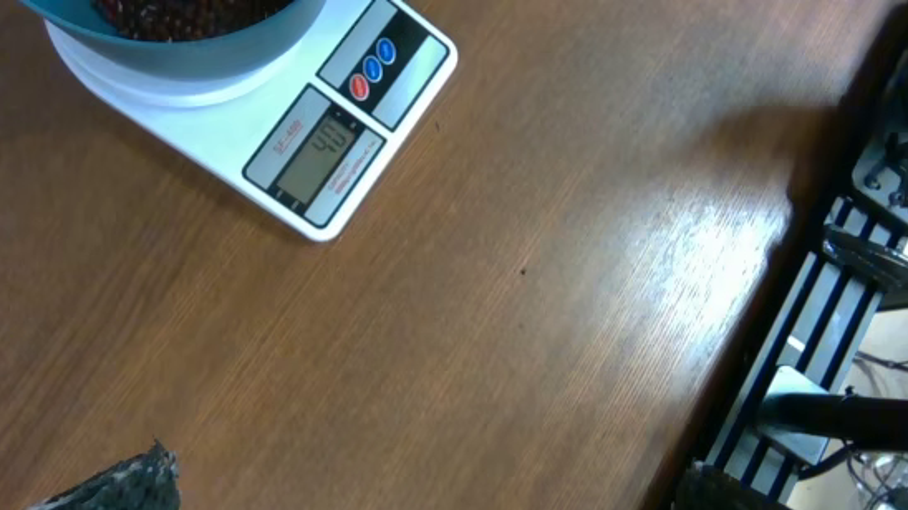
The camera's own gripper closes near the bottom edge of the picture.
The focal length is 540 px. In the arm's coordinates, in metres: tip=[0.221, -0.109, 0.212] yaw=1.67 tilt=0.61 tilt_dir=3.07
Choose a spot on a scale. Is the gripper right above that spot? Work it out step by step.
Scale: pixel (295, 129)
Spot straight below the gripper: (388, 409)
Gap right in the image ≈ -0.056 m
Gap up in the image ≈ 0.159 m
Image right, in the arm's axes = (cos(yaw), sin(yaw)) = (cos(1.67), sin(1.67)) = (-0.099, 0.995)
Image up, in the arm's axes = (-sin(yaw), cos(yaw)) = (-0.995, -0.099)
Move = gap right × image right + gap up × image up = -0.056 × (-0.099, 0.995) + 0.159 × (-0.995, -0.099) = (-0.153, -0.071) m
Goal = tip + move = (0.221, -0.109) + (-0.153, -0.071) = (0.068, -0.180) m
Length of the move = √((-0.153)² + (-0.071)²) = 0.169 m
Lined up (within 0.02 m)? 0.169 ≥ 0.02, so no
